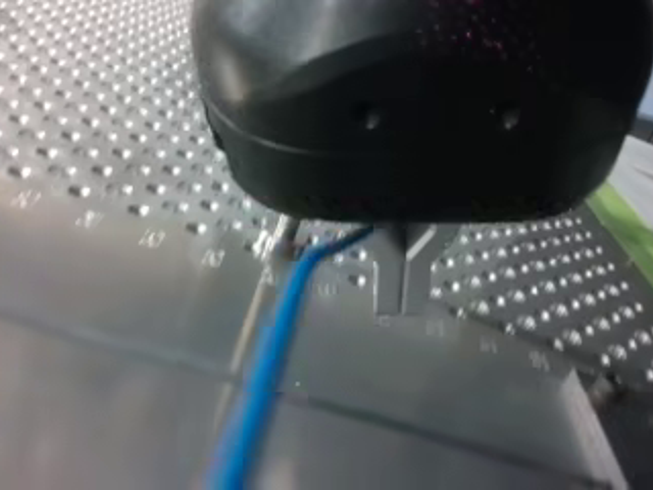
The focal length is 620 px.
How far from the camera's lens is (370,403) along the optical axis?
16.8 centimetres

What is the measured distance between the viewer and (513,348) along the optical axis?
219 mm

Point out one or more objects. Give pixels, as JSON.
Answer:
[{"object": "blue cable", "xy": [268, 358]}]

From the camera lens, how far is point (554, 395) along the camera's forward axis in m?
0.201

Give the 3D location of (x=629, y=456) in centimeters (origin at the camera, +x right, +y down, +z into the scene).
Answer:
(8.9, 6.2, 17.7)

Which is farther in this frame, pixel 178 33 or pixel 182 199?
pixel 178 33

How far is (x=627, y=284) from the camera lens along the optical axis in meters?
0.312

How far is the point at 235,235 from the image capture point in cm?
22.4

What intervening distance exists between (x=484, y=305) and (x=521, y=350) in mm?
26

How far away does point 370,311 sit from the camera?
20.9cm

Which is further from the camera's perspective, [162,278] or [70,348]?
[162,278]

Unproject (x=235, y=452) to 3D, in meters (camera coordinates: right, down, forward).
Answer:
(-0.020, 0.047, 0.139)

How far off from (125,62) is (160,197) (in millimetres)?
156

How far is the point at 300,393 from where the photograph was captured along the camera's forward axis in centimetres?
16.3

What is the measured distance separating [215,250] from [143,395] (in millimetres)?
74

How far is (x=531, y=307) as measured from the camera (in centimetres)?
25.3

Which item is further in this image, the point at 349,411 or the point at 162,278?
the point at 162,278

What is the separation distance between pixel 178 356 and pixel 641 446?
14.0 cm
